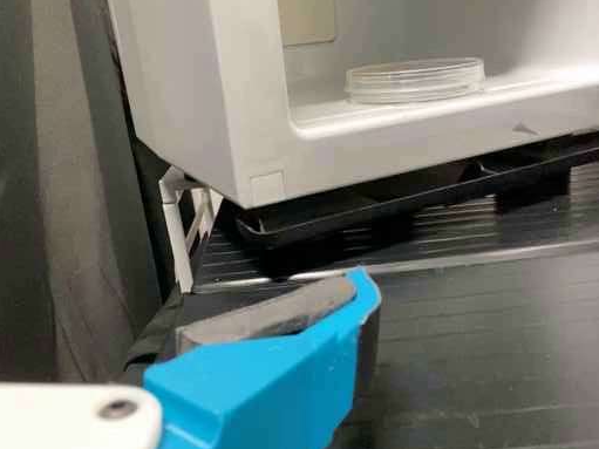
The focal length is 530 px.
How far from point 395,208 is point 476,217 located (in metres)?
0.056

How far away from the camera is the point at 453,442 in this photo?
0.521ft

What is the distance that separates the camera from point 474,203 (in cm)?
34.8

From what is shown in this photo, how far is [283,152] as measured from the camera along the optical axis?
0.912ft

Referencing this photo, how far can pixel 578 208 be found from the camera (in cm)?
32.6

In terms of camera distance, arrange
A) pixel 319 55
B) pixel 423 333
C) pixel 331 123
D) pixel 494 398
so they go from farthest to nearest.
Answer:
1. pixel 319 55
2. pixel 331 123
3. pixel 423 333
4. pixel 494 398

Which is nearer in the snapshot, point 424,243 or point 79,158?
point 424,243

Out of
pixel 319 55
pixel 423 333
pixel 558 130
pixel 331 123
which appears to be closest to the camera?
pixel 423 333

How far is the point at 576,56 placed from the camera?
1.320 feet

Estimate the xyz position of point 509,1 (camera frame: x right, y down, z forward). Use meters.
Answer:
(0.177, -0.188, 0.448)

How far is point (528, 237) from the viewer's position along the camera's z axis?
0.293m

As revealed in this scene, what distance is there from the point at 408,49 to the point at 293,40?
13.2 cm

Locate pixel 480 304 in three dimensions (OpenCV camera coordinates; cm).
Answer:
(7.9, 3.5, 23.2)

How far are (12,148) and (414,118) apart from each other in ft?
1.877

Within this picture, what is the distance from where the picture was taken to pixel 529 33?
0.437m

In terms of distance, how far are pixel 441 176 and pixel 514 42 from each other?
0.660 ft

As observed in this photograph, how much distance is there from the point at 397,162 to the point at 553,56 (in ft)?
0.669

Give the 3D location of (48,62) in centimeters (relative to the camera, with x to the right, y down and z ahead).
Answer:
(-31.7, -20.5, 66.4)

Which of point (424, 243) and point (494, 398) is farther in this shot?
point (424, 243)

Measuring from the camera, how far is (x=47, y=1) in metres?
0.647

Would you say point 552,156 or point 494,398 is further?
point 552,156

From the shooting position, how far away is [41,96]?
0.672 metres

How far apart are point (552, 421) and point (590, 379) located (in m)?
0.027
